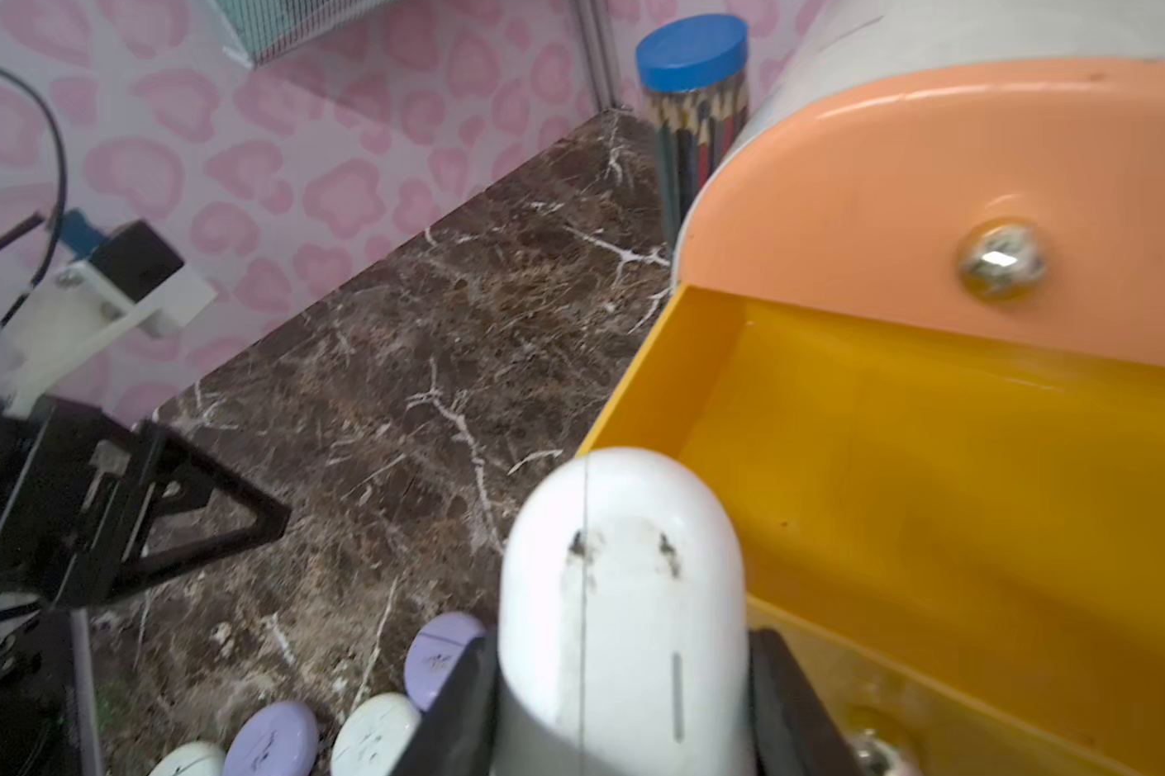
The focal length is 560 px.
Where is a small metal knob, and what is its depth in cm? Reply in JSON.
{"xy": [997, 254], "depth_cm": 15.3}
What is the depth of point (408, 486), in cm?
42.3
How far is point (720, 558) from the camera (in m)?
0.083
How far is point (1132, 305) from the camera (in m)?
0.158
